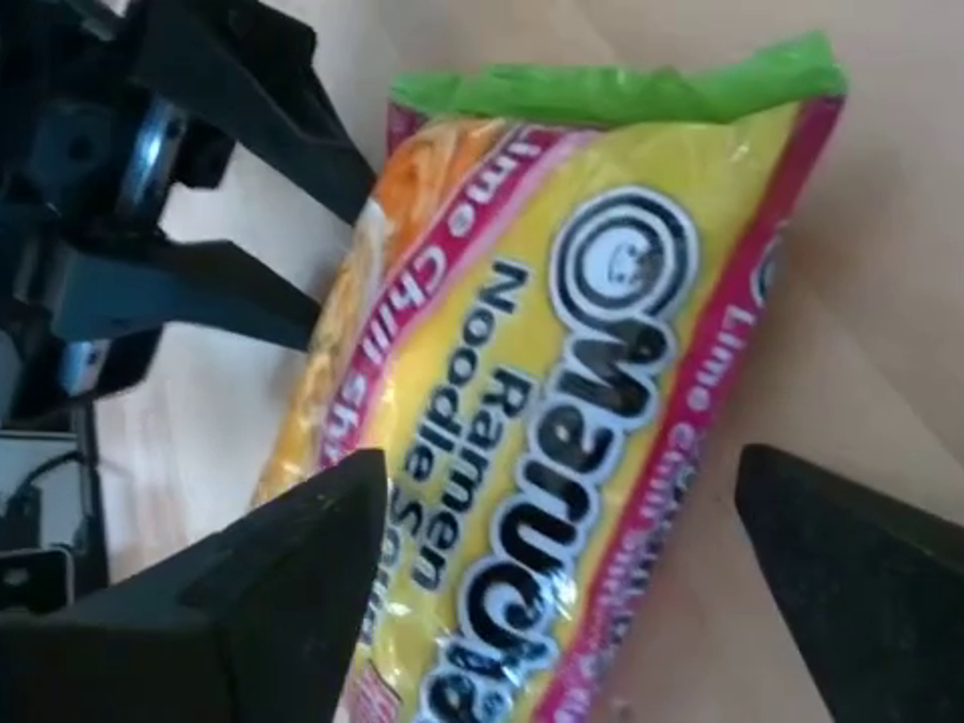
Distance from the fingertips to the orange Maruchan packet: 0.032 meters.
